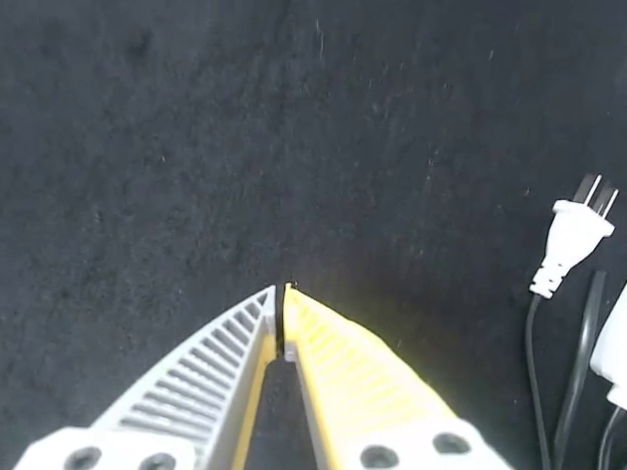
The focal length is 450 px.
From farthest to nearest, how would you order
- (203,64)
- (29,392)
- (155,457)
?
1. (203,64)
2. (29,392)
3. (155,457)

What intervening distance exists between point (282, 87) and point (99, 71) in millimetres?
75

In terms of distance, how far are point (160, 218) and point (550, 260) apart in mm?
157

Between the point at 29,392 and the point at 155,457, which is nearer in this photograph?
the point at 155,457

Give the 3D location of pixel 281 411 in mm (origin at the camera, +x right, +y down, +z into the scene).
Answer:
(-12, 67, 173)

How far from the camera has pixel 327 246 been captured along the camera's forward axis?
18.3 cm

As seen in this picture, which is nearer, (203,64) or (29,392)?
(29,392)

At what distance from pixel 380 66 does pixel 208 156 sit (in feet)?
0.271

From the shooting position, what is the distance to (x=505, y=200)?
19.2 centimetres

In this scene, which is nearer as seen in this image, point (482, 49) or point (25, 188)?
point (25, 188)

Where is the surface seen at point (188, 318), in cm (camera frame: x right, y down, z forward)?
(-4.8, 3.2, 17.5)

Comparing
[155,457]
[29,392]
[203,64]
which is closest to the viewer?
[155,457]

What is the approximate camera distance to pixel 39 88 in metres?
0.182

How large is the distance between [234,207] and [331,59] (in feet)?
0.249

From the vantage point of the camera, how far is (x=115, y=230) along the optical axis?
0.581 feet

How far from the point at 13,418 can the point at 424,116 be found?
0.199m

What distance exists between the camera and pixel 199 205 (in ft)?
0.593

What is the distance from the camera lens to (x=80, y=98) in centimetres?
18.2

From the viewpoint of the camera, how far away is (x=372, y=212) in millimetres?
186

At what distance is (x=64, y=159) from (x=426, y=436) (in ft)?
0.553

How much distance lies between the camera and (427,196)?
18.9 cm

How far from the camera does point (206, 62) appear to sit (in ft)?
0.618

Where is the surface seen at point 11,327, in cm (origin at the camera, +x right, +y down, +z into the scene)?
(-11.4, 3.5, 17.0)
